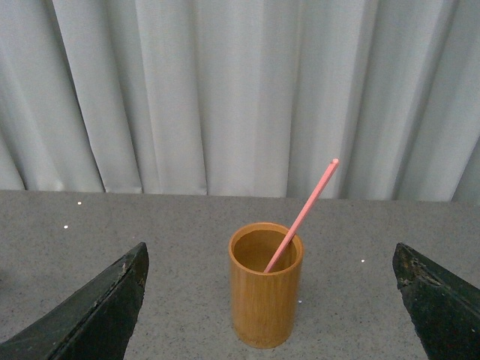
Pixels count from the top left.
How big is the gap between the gripper tips and the salmon-pink chopstick? Roughly is fine. Tell me briefly. Answer: It's 230 mm.
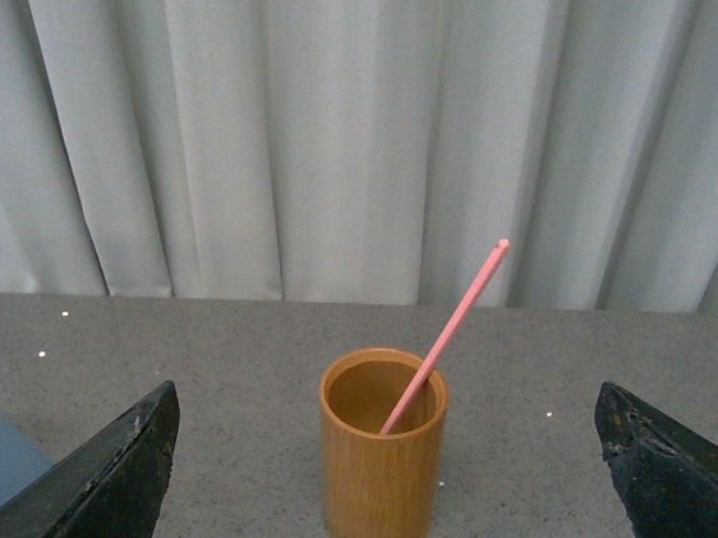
How big is the gap between the gripper tips and the salmon-pink chopstick? Roughly is fine. Tell me briefly. Answer: It's 221 mm.
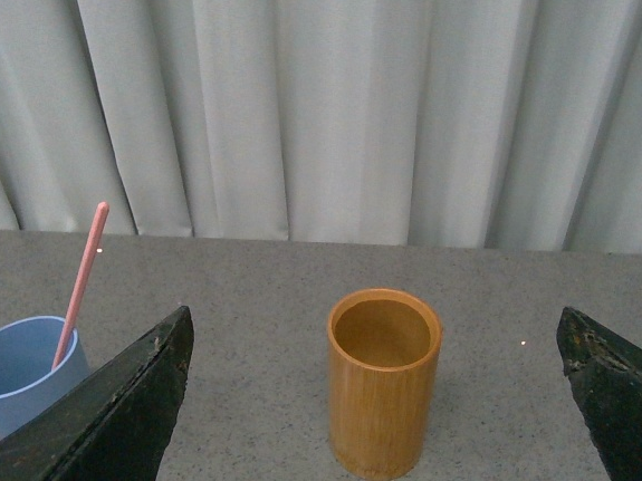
How big is the gap between the gripper tips and the salmon-pink chopstick? Roughly is fine. Tell me briefly. Answer: It's 239 mm.
